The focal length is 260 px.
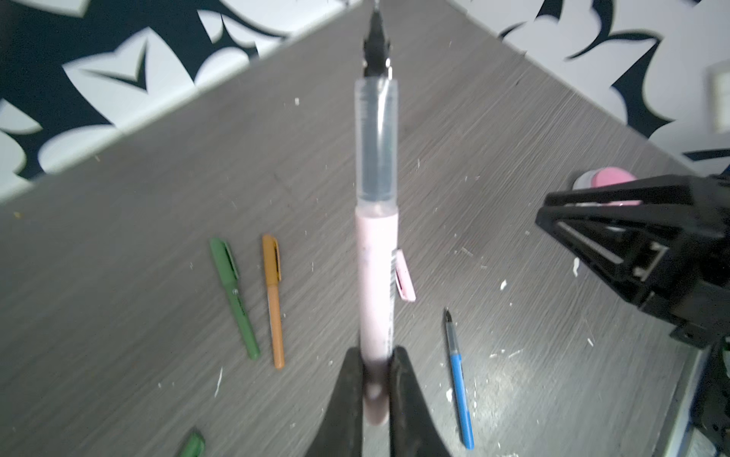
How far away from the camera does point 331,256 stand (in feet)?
1.04

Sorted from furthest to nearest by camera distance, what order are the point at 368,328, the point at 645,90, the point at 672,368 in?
1. the point at 645,90
2. the point at 672,368
3. the point at 368,328

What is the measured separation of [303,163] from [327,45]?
0.23 meters

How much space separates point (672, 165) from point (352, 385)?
61.6 cm

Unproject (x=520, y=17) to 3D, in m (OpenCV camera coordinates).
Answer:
(0.295, -0.378, 0.513)

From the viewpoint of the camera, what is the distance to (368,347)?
0.08 m

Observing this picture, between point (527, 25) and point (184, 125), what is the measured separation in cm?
64.8

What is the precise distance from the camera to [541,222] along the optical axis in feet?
0.68

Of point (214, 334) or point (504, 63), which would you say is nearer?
point (214, 334)

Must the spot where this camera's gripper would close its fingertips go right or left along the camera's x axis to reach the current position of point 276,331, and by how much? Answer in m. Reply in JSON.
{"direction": "left", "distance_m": 0.104}

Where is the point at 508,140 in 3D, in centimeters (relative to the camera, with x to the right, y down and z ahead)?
(21.4, -11.6, 40.8)

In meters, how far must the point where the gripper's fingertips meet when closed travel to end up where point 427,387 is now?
0.23

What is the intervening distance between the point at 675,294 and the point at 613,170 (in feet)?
0.91

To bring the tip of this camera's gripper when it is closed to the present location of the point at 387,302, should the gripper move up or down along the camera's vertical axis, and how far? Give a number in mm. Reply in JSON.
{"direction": "up", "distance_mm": 29}

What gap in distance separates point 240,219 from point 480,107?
1.326ft

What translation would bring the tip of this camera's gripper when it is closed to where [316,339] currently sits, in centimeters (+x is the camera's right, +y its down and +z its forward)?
(-6.4, 7.5, 18.9)

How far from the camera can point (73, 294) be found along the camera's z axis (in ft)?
0.92

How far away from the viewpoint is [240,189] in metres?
0.34

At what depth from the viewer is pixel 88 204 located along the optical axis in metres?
0.32

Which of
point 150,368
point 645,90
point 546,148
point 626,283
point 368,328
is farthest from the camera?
point 645,90

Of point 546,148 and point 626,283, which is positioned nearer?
point 626,283

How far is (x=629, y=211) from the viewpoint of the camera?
16.2 centimetres

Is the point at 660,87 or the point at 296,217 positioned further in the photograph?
the point at 660,87

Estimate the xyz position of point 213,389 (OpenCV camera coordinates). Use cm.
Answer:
(-16.3, 16.3, 25.9)

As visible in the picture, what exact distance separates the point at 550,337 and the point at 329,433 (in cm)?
34.1

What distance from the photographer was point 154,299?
0.28 metres

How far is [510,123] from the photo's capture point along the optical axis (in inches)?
16.58
